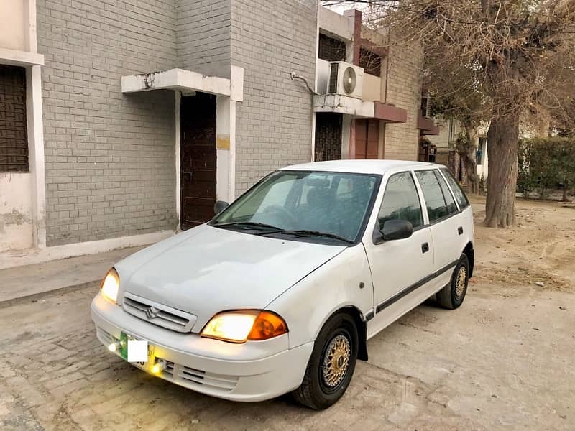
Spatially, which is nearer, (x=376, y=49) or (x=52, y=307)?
(x=52, y=307)

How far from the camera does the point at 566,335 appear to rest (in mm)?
4547

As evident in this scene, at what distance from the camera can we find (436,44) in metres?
9.45

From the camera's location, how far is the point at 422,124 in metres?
14.5

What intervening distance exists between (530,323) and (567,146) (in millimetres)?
14261

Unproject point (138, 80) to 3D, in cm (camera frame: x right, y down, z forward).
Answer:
(-235, -213, 714)

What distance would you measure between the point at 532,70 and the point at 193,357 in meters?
9.59

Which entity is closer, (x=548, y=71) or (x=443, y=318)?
(x=443, y=318)

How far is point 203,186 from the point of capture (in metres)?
8.32

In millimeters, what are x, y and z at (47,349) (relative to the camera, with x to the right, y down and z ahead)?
(-2085, 1162, 3930)

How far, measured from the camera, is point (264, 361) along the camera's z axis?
258cm

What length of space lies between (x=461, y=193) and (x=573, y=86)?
21.1ft

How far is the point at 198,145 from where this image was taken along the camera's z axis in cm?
828

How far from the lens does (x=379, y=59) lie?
1266cm

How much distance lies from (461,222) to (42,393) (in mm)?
4350

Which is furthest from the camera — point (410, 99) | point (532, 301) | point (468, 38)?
point (410, 99)

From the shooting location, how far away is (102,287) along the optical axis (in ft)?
11.3

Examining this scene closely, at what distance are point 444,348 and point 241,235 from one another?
7.02 feet

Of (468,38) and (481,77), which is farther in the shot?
(481,77)

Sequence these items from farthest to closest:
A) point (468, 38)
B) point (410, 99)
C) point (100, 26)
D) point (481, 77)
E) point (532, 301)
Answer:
point (410, 99) > point (481, 77) > point (468, 38) > point (100, 26) > point (532, 301)

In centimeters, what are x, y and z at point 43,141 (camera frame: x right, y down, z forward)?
(-348, -105, 646)

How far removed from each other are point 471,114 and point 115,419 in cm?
1220

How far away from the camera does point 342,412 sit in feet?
9.93
